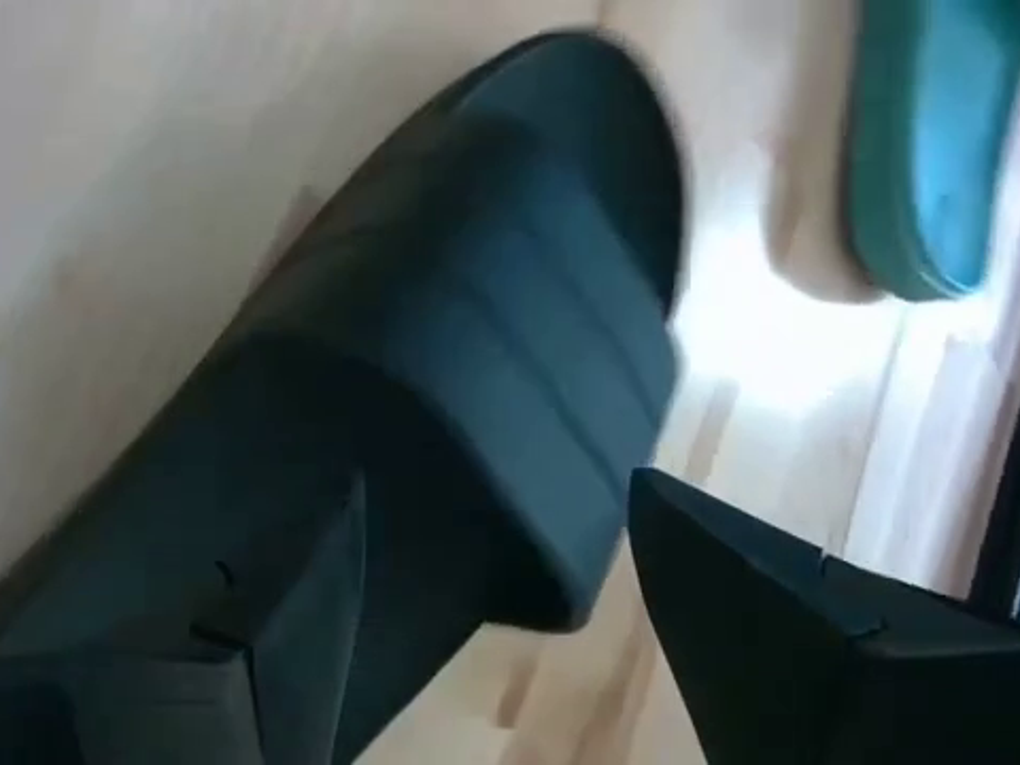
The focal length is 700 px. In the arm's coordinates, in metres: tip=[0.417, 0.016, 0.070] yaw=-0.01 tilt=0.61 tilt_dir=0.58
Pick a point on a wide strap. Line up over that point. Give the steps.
Wide strap: pixel (474, 362)
Going straight down, the gripper lands at: (419, 469)
Error right in the image: about 0.007 m
Error up in the image: about 0.021 m
Image right, in the arm's axes = (cos(yaw), sin(yaw)) = (cos(-0.01), sin(-0.01)) = (1.000, -0.010)
Image up, in the arm's axes = (-sin(yaw), cos(yaw)) = (0.010, 1.000)
Move = error right * image right + error up * image up = 0.007 * (1.000, -0.010) + 0.021 * (0.010, 1.000) = (0.007, 0.021) m
Goal = tip + move = (0.417, 0.016) + (0.007, 0.021) = (0.424, 0.037) m
Length of the move = sqrt(0.007^2 + 0.021^2) = 0.022 m
Already lined up (within 0.02 m)? 0.022 >= 0.02, so no
